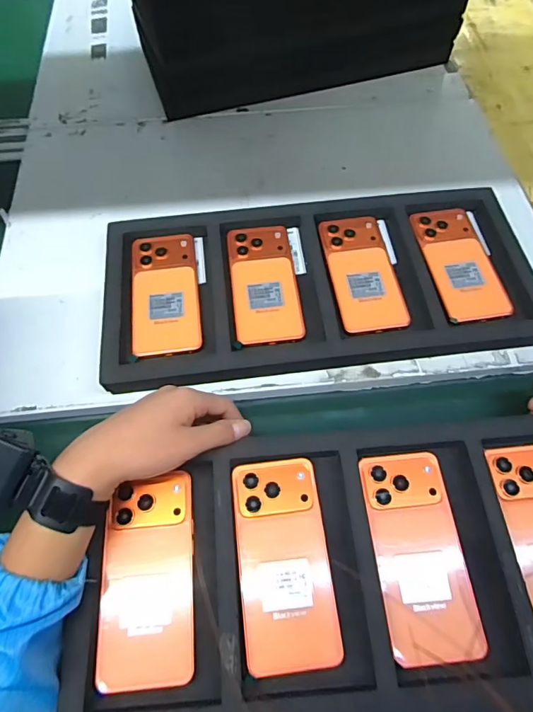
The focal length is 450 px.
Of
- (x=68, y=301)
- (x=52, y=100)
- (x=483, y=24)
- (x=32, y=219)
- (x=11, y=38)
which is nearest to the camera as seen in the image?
(x=68, y=301)

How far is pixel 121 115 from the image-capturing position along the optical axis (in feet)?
2.289

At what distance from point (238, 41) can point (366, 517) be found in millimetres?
632

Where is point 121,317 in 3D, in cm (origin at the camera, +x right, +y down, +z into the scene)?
(-16.0, -4.2, 49.7)

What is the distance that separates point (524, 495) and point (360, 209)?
36.2 cm

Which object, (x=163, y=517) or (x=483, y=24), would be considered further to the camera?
(x=483, y=24)

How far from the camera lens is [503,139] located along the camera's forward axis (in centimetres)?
70.2

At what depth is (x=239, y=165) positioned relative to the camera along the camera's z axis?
2.106ft

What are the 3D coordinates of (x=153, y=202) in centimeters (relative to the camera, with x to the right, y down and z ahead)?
(-15.4, -21.0, 61.9)

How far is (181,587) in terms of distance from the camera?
37.5cm

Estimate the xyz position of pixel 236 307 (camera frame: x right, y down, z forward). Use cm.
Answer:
(-3.4, -5.5, 51.1)

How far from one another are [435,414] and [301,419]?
139 mm

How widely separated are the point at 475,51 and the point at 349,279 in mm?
573

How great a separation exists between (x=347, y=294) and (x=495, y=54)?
604mm

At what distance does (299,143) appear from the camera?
25.84 inches

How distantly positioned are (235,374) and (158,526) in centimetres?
16.4

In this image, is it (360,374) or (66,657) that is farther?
(360,374)

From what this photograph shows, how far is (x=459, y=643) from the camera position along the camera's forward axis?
0.355m

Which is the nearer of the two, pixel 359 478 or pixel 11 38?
pixel 359 478

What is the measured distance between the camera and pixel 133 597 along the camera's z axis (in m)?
0.373

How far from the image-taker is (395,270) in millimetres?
535

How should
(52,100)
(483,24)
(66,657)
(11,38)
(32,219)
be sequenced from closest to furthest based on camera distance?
(66,657) < (32,219) < (52,100) < (483,24) < (11,38)

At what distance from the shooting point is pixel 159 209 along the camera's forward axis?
608 mm
